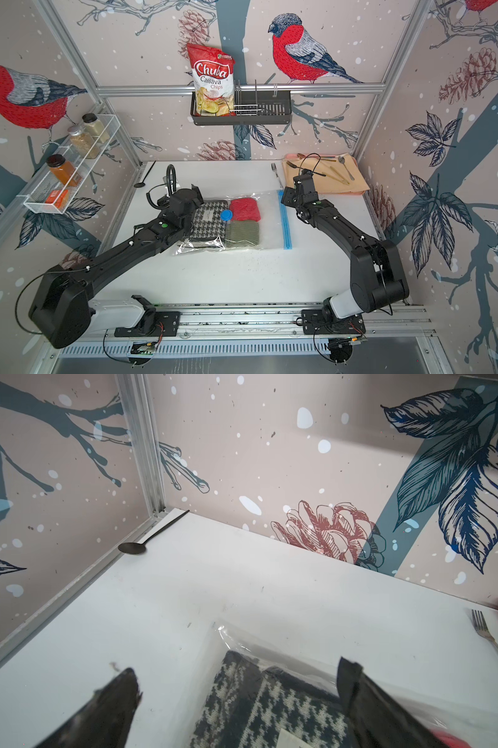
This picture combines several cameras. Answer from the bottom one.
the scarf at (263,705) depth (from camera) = 0.249 metres
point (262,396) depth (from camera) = 0.387 metres
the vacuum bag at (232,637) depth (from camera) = 0.342 metres
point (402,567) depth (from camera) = 0.497 metres
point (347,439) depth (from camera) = 0.392 metres
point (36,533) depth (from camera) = 0.339 metres
